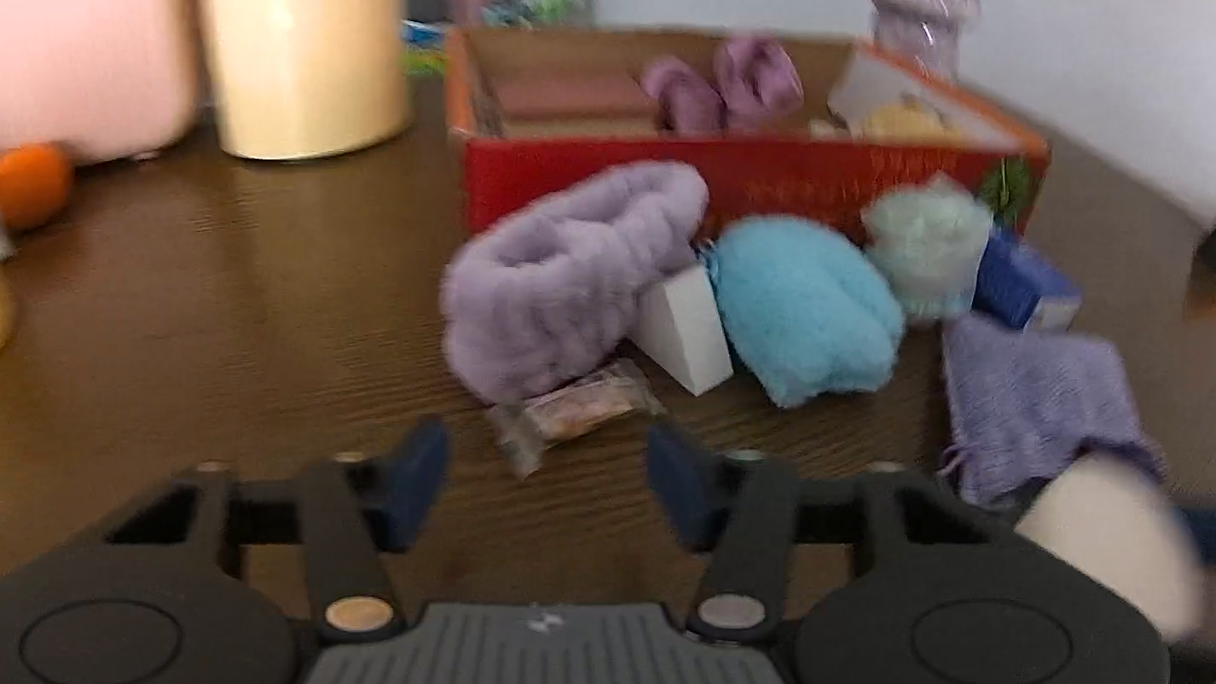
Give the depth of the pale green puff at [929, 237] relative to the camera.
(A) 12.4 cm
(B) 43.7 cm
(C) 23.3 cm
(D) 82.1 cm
C
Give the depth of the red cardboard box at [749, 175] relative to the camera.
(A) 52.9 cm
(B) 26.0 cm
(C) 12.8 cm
B
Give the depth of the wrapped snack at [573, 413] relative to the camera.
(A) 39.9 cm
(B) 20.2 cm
B
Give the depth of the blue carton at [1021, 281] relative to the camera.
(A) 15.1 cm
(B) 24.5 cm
B
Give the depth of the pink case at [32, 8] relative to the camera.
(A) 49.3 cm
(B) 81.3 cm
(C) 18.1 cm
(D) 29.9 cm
D
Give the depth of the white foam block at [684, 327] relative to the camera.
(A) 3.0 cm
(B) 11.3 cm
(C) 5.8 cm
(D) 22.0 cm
D
